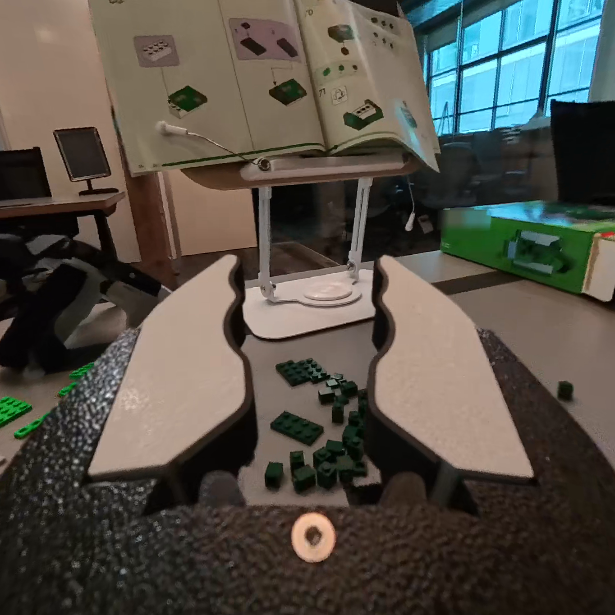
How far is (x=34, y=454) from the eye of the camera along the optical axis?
65mm

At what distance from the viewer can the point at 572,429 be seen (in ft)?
0.229

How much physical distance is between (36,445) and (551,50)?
18.584 ft

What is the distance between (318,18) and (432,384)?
1.367ft

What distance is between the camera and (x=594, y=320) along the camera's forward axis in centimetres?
36.7

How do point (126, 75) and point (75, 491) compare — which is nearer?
point (75, 491)

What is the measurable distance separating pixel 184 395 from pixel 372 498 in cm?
14.8

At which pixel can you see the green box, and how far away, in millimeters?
[579, 245], 411 millimeters

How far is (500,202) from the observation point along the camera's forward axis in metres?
3.436

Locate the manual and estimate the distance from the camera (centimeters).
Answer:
(250, 62), 31.7 centimeters

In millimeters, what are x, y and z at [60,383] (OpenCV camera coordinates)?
(-207, 62, 311)

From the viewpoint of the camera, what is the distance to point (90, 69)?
2.880 m

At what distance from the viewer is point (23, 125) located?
9.437ft

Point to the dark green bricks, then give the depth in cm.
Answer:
[323,429], 23.8 cm

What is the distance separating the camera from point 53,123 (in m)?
2.933

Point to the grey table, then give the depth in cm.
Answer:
[579,357], 30.5 cm

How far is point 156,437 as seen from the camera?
0.068 metres

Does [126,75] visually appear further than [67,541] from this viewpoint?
Yes

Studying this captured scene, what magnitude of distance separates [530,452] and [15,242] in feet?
1.265

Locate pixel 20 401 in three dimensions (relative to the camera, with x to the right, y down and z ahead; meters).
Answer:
(-0.219, 0.070, 0.283)
